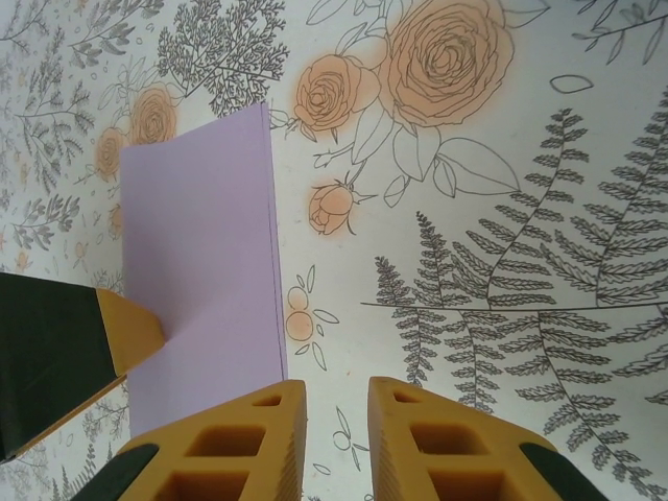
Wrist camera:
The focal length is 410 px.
1. Determine whether the surface at <37, 401> is positioned at a distance of less than 30 cm from the camera.
A. Yes
B. No
A. Yes
2. distance from camera to the surface at <541, 396>?
A. 4.8 cm
B. 10.5 cm
C. 2.2 cm
B. 10.5 cm
3. Next, the distance between the surface at <119, 348> and the surface at <507, 267>.
A. 6.9 cm
B. 14.0 cm
B. 14.0 cm
4. how far is the surface at <318, 484> from the surface at <51, 97> in real life
A. 13.3 cm
B. 60.1 cm
C. 28.3 cm
D. 6.3 cm
C. 28.3 cm
5. Let me know the depth of the surface at <51, 97>.
A. 7.7 cm
B. 26.6 cm
C. 4.2 cm
D. 14.3 cm
B. 26.6 cm
6. How far does the surface at <211, 485> lie from the point of view of this shot?
A. 6.0 cm
B. 4.1 cm
A. 6.0 cm
7. distance the surface at <211, 485> and the surface at <541, 396>
A. 8.4 cm
B. 3.3 cm
C. 13.6 cm
D. 5.2 cm
A. 8.4 cm
